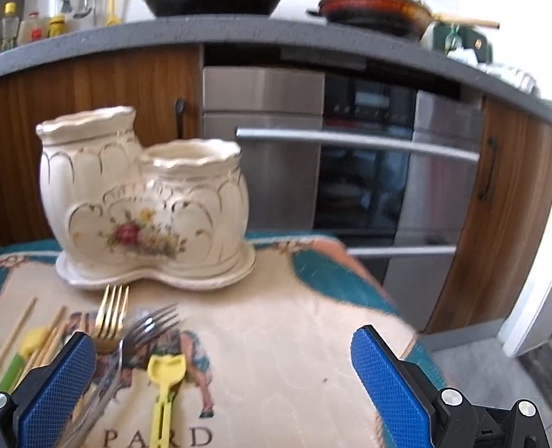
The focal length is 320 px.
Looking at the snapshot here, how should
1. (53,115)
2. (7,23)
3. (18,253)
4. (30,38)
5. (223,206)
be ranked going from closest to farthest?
(223,206), (18,253), (53,115), (7,23), (30,38)

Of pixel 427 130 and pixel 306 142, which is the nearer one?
pixel 306 142

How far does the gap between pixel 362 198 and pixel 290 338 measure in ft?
1.416

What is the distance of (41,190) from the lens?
19.5cm

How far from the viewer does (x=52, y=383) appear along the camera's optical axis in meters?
0.063

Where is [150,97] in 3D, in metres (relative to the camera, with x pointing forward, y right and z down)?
(0.453, -0.195, -0.209)

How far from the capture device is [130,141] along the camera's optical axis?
8.55 inches

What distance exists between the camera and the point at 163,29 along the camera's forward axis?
38.9 cm

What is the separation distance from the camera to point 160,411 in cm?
14.6

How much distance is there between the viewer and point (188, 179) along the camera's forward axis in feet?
0.692

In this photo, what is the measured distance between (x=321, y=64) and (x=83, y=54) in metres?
0.443

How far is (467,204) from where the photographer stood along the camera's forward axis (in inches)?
25.10

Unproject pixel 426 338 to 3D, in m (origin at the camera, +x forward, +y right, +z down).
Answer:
(0.817, 0.458, 0.324)

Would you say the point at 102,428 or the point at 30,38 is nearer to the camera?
the point at 102,428

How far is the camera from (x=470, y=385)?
745 mm

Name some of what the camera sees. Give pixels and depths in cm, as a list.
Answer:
- yellow slotted fork [159,443]: 12.6 cm
- white ceramic holder [141,209]: 21.4 cm
- printed cloth [274,443]: 14.0 cm
- steel fork [141,336]: 20.1 cm

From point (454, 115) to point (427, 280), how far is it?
1.279ft

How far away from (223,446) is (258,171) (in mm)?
452
